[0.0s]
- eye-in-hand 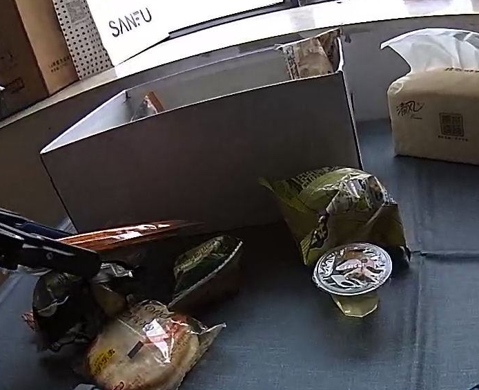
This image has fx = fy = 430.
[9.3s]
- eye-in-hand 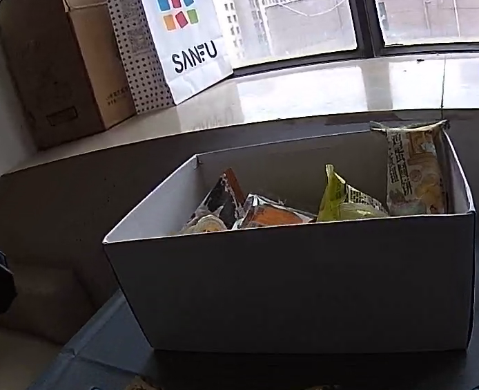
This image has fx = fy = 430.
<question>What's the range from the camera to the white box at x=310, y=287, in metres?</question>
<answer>0.296 m</answer>
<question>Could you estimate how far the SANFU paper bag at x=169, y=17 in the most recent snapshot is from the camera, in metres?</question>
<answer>0.918 m</answer>
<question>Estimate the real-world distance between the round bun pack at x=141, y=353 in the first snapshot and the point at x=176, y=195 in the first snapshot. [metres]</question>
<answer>0.160 m</answer>
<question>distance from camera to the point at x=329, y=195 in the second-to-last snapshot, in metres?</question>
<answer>0.276 m</answer>
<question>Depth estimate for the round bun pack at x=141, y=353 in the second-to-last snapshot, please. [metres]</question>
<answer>0.249 m</answer>
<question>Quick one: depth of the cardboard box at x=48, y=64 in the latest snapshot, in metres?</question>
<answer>0.851 m</answer>
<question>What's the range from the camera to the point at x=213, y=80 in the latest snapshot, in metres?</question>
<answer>1.058 m</answer>
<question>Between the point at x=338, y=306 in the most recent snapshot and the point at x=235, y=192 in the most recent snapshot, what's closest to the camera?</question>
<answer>The point at x=338, y=306 in the most recent snapshot</answer>
